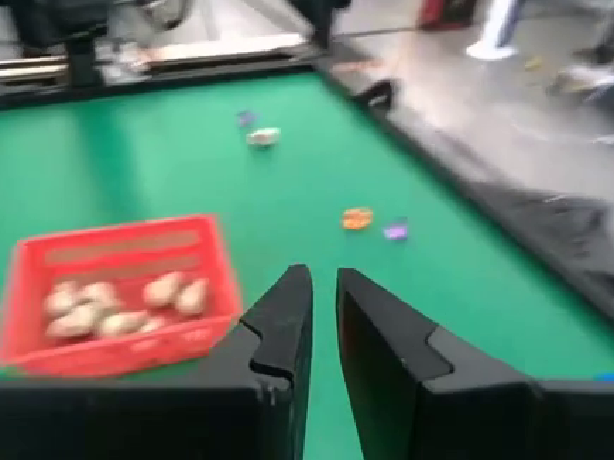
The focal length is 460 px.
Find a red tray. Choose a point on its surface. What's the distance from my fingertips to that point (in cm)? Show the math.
Where the fingertips would meet: pixel (327, 286), depth ≈ 10.9 cm
Red tray: pixel (124, 254), depth ≈ 38.3 cm
Ahead = object depth − fingertip depth = 38.3 − 10.9 = 27.4 cm
Right of the fingertips ≈ -14.3 cm
Down from the fingertips ≈ 2.0 cm
Distance = √(ahead² + right² + down²) = √(27.4² + (-14.3)² + 2.0²) = 31.0 cm
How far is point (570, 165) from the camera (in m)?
2.21
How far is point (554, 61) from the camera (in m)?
3.35
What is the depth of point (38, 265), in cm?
36.1
